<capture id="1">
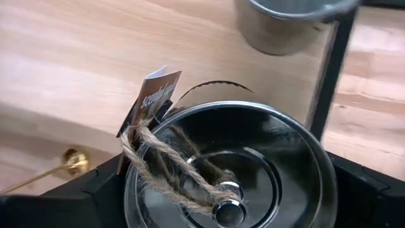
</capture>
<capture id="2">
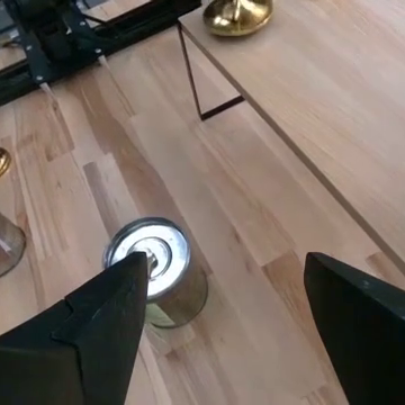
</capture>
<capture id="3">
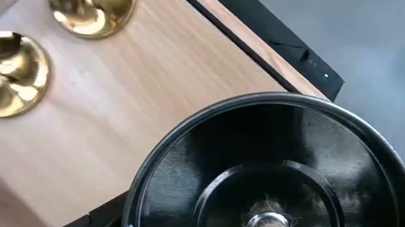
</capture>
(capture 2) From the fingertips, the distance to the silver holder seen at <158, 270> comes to 19.5 cm.
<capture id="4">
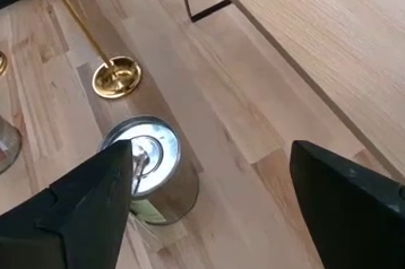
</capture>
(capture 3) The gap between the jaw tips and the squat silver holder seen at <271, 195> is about 3.6 cm.
